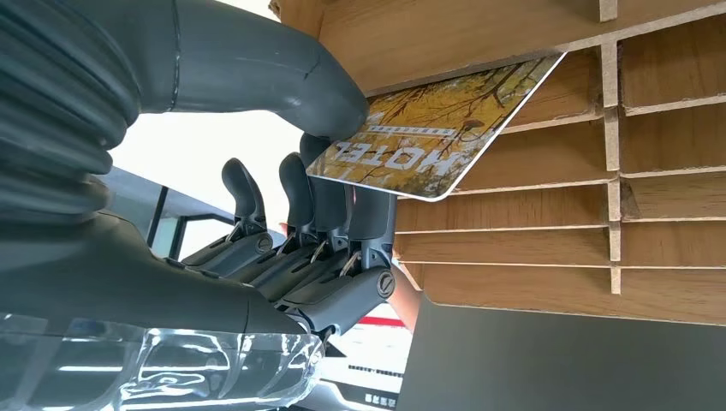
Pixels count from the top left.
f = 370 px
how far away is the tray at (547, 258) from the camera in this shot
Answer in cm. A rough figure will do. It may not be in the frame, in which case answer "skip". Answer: 17 cm
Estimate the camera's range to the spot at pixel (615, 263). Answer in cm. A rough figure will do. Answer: 15 cm
